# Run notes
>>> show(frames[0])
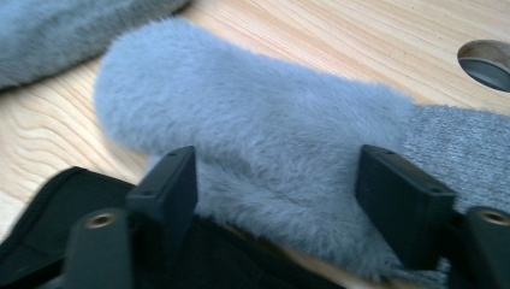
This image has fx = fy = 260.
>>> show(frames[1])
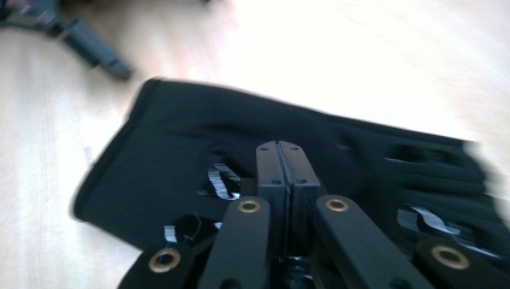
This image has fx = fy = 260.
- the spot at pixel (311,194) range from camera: 7.4 cm
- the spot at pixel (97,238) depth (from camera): 11.5 cm
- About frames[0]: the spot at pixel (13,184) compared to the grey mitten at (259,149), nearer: The grey mitten at (259,149)
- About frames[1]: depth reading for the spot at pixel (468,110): 15.3 cm
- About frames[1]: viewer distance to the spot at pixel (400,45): 18.2 cm
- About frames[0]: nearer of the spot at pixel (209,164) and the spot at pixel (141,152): The spot at pixel (209,164)
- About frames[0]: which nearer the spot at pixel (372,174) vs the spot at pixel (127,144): The spot at pixel (372,174)
